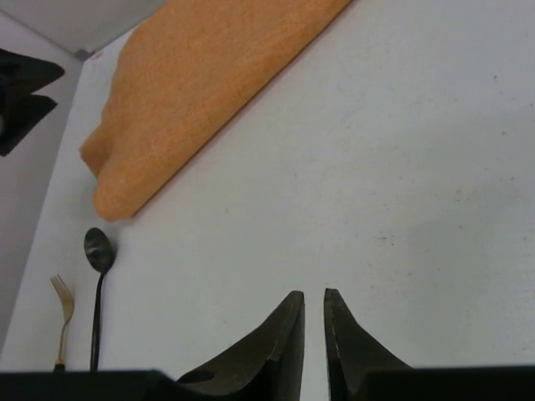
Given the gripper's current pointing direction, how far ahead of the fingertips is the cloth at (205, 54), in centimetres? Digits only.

36.3

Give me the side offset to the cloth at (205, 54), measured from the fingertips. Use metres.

0.128 left

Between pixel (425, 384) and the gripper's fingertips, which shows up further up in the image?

the gripper's fingertips

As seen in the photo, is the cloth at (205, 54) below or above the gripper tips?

above

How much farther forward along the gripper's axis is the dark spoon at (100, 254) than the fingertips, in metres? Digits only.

0.208

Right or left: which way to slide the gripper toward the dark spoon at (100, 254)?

left

